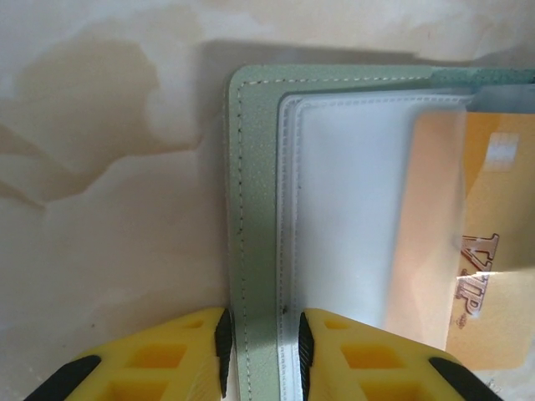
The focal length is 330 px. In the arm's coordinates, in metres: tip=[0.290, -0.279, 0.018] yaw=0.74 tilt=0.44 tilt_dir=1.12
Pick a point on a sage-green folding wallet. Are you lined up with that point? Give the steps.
Sage-green folding wallet: at (257, 91)
Spot straight below the gripper: (264, 323)
Offset right in the image ≈ -0.002 m
Offset up in the image ≈ 0.063 m
Image right, in the arm's axes = (cos(yaw), sin(yaw)) = (cos(0.74), sin(0.74)) = (0.738, 0.674)
Image up, in the arm's axes = (-sin(yaw), cos(yaw)) = (-0.674, 0.738)
Move = offset right * image right + offset up * image up = -0.002 * (0.738, 0.674) + 0.063 * (-0.674, 0.738) = (-0.044, 0.045) m
Target = tip + move = (0.290, -0.279) + (-0.044, 0.045) = (0.246, -0.234) m
Distance to move = sqrt((-0.044)^2 + 0.045^2) = 0.063 m
Lined up (within 0.02 m)? 0.063 >= 0.02, so no
